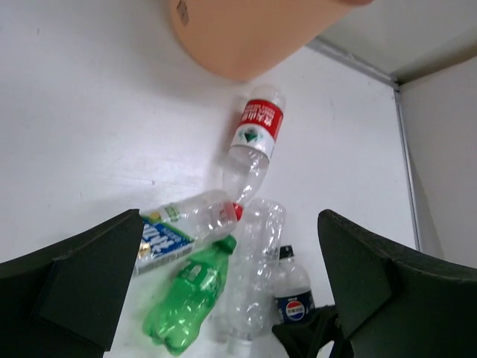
Is the breadth of the bottle near column 173, row 324 smaller than 10 centimeters?

yes

Given the bottle near column 173, row 324 and the dark label near column 295, row 307, return the one closer to the camera. Tell me briefly.

That would be the bottle.

Real size comparison: the bottle near column 173, row 324 versus the dark label near column 295, row 307. Which is bigger? Tell me briefly.

The bottle wins.

